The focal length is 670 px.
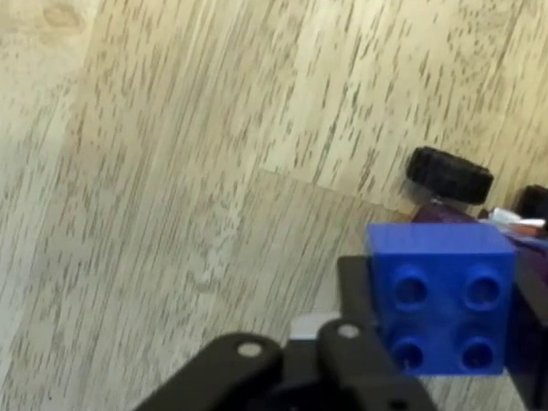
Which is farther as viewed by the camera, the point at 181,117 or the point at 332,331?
the point at 181,117

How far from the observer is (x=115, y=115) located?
0.230 metres

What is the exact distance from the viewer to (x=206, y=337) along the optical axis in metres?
0.247

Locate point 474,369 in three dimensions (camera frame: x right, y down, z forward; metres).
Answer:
(0.047, 0.038, 0.154)

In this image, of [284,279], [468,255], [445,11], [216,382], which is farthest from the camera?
[284,279]

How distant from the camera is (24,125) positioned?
0.231 metres

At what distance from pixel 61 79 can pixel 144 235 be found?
59 mm

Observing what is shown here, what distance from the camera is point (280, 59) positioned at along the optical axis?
0.224 metres

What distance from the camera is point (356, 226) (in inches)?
9.32

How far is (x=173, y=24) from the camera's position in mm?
223

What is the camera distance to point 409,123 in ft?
0.749

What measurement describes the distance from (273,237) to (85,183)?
0.067 meters

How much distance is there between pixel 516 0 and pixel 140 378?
18.8 cm

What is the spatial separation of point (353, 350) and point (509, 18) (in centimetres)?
14.9

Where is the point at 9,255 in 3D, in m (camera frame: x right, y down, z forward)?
(-0.092, 0.018, 0.241)

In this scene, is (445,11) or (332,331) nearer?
(332,331)

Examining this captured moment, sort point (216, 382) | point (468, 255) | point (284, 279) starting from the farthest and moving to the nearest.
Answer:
point (284, 279)
point (468, 255)
point (216, 382)

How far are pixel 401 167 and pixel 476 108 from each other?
32 mm

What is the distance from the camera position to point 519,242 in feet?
0.631

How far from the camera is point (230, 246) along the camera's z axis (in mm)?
239

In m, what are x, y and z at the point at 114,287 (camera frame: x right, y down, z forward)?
(-0.057, 0.029, 0.243)

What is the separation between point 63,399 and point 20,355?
0.075ft

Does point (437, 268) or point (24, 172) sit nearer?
point (437, 268)
